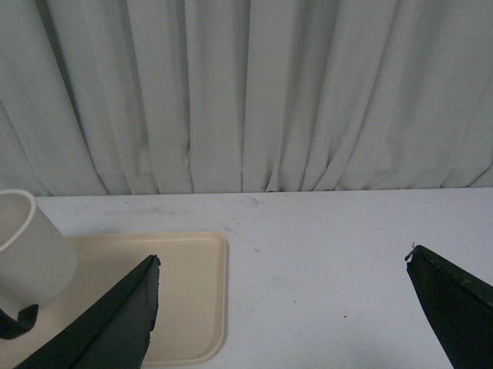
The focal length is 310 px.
If the two vertical halves of the frame changed places, would the mug at (31, 254) be found to the left of the centre line? Answer: No
Want the mug at (31, 254) farther from the image centre? Push it from which side, left or right? Answer: Right
